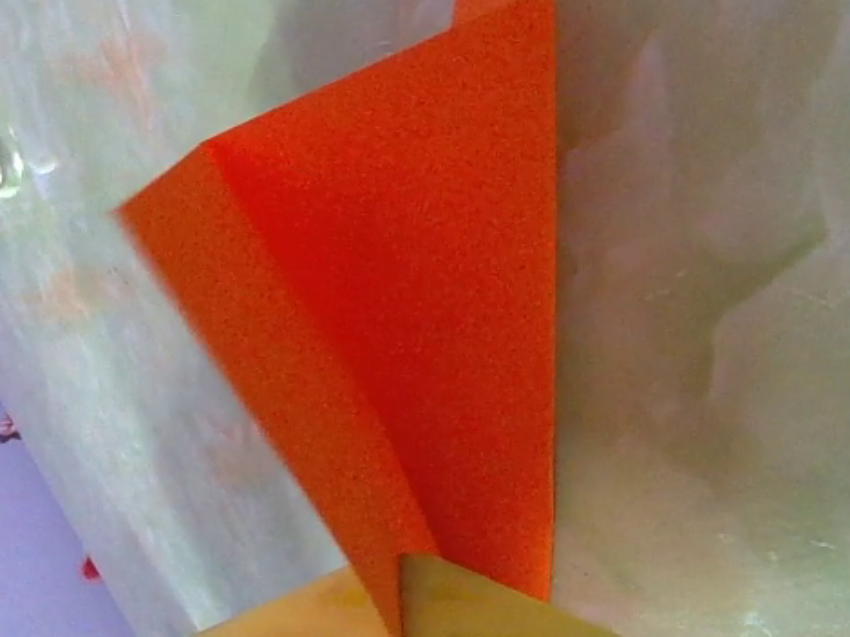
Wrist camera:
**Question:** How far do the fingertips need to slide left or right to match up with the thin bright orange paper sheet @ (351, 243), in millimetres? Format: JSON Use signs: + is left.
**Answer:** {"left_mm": 7}

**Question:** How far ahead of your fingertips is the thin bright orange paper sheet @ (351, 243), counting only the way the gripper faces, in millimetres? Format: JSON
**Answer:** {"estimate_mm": 26}

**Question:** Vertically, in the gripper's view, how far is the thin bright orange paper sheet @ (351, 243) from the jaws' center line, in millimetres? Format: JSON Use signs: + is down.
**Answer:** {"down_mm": -40}

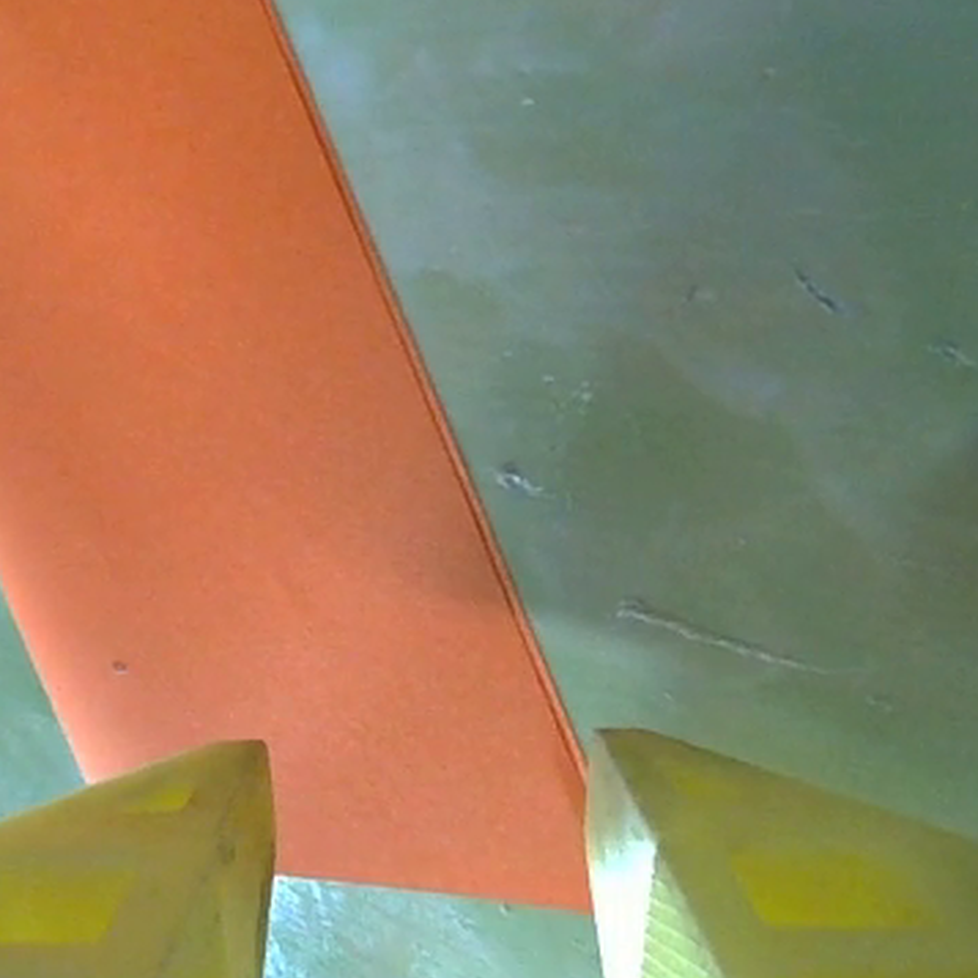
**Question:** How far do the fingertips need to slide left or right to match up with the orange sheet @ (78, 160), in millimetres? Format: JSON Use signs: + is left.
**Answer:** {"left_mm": 39}

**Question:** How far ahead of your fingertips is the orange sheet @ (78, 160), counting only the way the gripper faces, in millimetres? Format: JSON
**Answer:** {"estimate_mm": 50}

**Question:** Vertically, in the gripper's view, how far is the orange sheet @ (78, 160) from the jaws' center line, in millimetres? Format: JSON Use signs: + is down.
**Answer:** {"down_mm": -43}

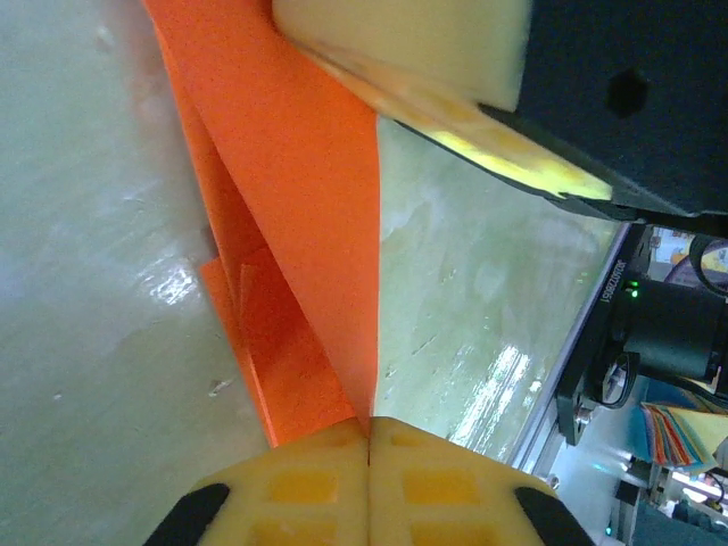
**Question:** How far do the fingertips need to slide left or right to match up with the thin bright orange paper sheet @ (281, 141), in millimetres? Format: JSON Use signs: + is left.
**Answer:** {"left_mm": 15}

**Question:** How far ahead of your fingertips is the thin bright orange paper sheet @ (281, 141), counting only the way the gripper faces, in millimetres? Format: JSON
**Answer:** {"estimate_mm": 7}

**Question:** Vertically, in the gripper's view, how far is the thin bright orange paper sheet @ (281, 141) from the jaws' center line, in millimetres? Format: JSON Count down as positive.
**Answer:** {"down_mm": -55}

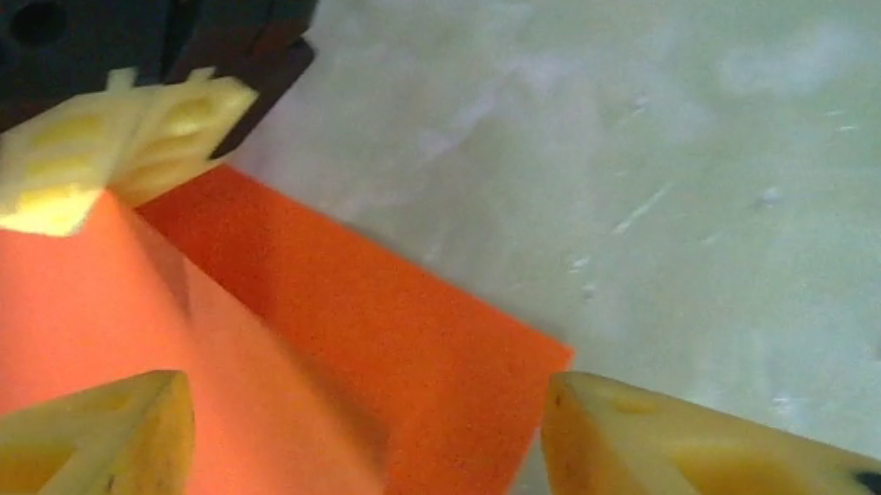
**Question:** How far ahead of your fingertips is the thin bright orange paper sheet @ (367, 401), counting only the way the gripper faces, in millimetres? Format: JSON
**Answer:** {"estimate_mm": 33}

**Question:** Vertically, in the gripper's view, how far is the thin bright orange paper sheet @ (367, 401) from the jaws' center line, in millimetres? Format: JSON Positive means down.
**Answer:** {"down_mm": 46}

